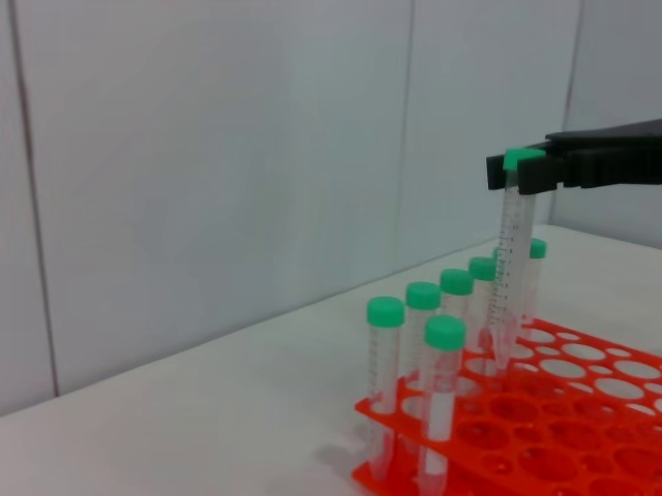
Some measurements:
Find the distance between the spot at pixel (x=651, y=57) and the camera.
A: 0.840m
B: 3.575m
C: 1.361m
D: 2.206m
A
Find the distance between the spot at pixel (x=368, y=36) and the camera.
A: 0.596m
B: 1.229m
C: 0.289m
A
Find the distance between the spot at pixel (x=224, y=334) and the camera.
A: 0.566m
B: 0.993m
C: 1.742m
A
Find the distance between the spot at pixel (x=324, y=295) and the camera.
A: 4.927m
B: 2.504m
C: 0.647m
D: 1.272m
C
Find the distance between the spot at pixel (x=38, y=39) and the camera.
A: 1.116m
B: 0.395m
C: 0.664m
B
